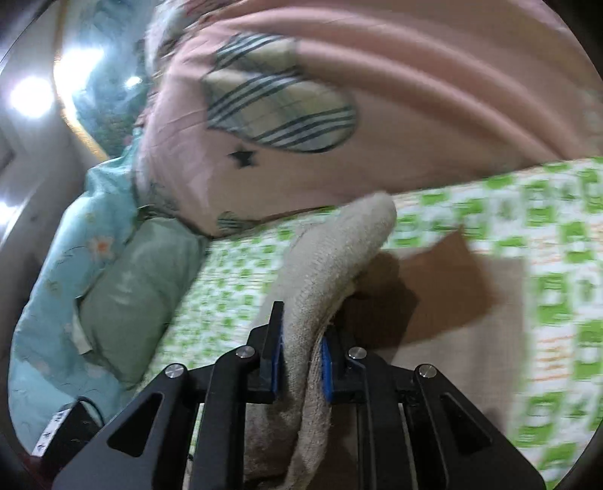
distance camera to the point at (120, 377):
47.8cm
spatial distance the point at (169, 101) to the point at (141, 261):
45.1cm
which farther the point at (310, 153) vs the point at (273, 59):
the point at (310, 153)
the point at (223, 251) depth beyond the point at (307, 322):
44.2cm
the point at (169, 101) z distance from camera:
28.6cm
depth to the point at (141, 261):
55.0cm
